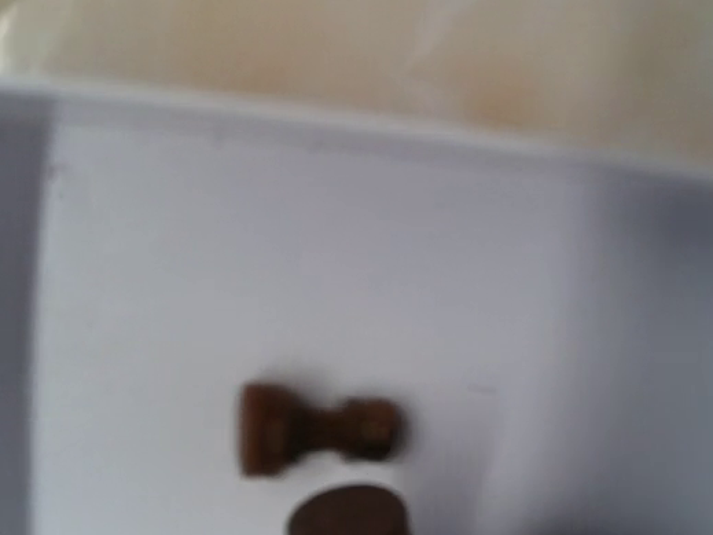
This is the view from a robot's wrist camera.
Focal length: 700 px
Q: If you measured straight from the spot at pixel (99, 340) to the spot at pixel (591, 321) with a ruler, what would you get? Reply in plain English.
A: Estimated: 87 millimeters.
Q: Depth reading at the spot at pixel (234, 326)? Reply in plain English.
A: 118 millimeters.
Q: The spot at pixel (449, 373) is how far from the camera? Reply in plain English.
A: That's 123 millimeters.
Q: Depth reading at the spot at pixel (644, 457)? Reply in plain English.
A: Approximately 130 millimeters.
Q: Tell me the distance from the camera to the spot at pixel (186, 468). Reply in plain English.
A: I'd estimate 120 millimeters.
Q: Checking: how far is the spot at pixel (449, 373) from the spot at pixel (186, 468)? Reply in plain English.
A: Just about 50 millimeters.
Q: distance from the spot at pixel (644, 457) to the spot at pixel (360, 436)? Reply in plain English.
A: Approximately 59 millimeters.
